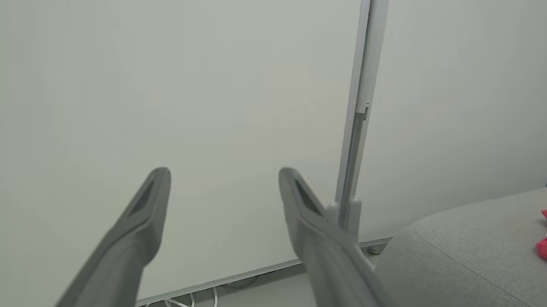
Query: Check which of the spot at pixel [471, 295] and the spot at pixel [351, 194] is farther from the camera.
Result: The spot at pixel [351, 194]
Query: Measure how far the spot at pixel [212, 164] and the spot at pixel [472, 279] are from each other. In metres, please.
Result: About 0.482 m
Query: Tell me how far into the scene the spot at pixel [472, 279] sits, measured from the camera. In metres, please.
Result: About 0.438 m
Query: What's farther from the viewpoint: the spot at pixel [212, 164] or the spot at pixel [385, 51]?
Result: The spot at pixel [385, 51]
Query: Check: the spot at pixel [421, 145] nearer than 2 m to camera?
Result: Yes
